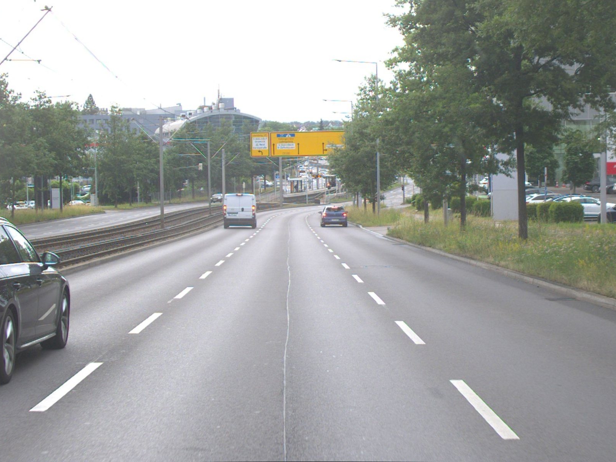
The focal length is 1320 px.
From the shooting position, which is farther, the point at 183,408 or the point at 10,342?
the point at 10,342

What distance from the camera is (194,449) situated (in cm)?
827

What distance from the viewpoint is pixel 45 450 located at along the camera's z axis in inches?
324

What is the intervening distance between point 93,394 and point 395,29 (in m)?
27.0

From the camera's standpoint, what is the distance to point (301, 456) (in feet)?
26.7

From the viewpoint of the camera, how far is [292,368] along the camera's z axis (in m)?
12.5

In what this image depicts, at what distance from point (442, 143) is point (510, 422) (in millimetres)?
45992

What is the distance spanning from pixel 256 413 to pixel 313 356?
12.2 ft

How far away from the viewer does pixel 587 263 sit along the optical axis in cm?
2512

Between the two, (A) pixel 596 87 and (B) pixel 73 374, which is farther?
(A) pixel 596 87

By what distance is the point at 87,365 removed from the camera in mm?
12541

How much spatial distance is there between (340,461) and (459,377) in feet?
13.6

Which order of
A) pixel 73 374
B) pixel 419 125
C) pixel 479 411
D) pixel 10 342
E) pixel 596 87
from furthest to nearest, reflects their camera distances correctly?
pixel 419 125 → pixel 596 87 → pixel 73 374 → pixel 10 342 → pixel 479 411

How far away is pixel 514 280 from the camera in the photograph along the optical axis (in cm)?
2686

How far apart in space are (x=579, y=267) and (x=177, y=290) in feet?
24.4

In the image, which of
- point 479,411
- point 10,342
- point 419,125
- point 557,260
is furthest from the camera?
point 419,125

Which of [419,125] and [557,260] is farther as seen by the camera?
[419,125]

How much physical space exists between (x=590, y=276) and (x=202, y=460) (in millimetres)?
16081

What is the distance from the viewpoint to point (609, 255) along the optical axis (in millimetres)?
25951

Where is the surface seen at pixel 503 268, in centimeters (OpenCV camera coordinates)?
(456, 86, 3080)

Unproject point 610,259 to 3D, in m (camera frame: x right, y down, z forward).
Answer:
(5.77, 0.55, 25.21)

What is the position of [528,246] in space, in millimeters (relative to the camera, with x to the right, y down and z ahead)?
(5448, 396, 32656)

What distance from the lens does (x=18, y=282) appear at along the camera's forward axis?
11400 mm
